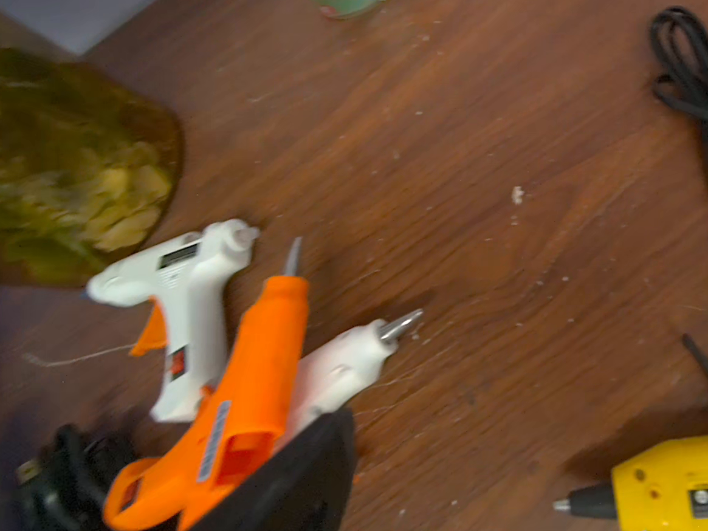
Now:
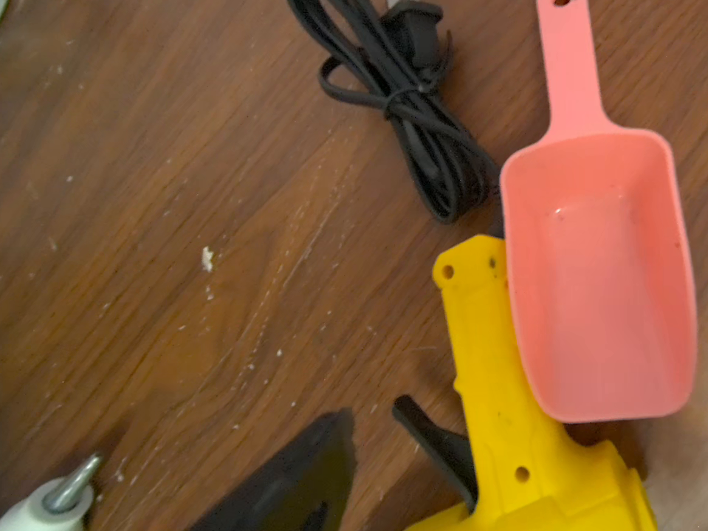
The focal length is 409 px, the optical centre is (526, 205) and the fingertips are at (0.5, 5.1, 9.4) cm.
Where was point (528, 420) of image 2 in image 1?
out of view
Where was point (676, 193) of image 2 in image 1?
out of view
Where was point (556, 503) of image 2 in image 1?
out of view
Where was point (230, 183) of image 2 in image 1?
[546, 146]
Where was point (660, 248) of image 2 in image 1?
out of view
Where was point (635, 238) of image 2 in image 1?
out of view
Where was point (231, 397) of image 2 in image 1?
[519, 301]
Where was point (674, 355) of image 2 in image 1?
out of view
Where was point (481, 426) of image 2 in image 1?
out of view
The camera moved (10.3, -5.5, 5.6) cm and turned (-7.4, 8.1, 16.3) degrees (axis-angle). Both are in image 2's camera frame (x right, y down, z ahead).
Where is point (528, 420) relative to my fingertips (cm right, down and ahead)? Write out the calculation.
In image 1: out of view, so can't triangulate
Estimated depth ≈ 13.1 cm
Right of the camera ≈ 0.0 cm
Down from the camera ≈ 6.5 cm
Offset = (right, down, depth) − fingertips = (0.0, 6.5, 13.1) − (0.5, 5.1, 9.4) = (-0.5, 1.4, 3.7) cm
If I closed now, would that point be between the fingertips? no
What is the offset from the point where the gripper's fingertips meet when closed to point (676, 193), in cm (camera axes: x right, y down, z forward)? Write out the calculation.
In image 1: out of view, so can't triangulate
Estimated depth ≈ 12.7 cm
Right of the camera = (x − centre x) × depth ÷ focal length = (676 − 526) × 12.7 ÷ 409 = 4.7 cm
Down from the camera = (y − centre y) × depth ÷ focal length = (193 − 205) × 12.7 ÷ 409 = -0.4 cm
Offset = (right, down, depth) − fingertips = (4.7, -0.4, 12.7) − (0.5, 5.1, 9.4) = (4.2, -5.5, 3.3) cm
If I closed now, would that point be between the fingertips? no
